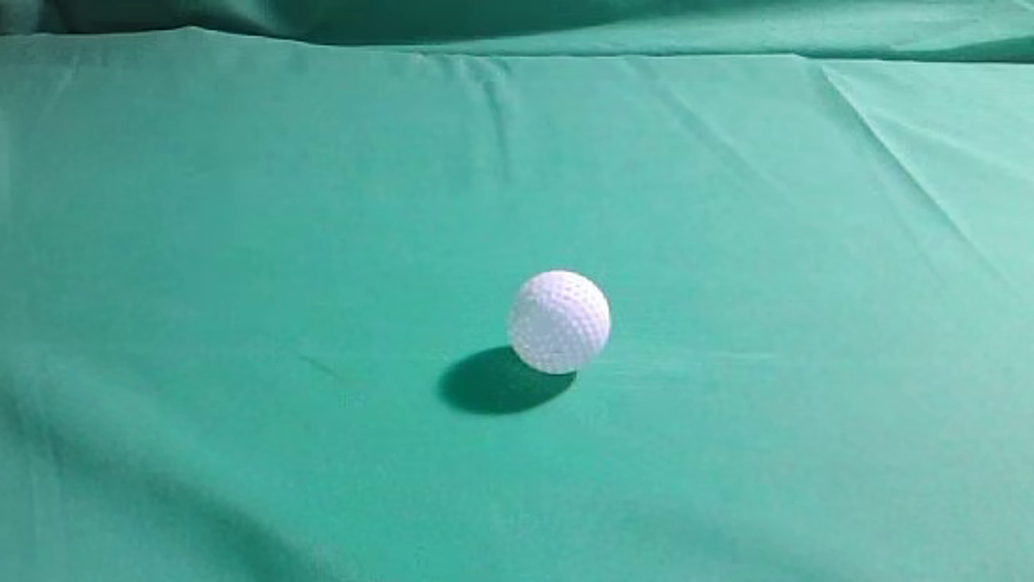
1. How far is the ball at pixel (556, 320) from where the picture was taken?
In this image, the depth of the ball at pixel (556, 320) is roughly 314 millimetres.
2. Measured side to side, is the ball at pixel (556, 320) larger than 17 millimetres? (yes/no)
yes
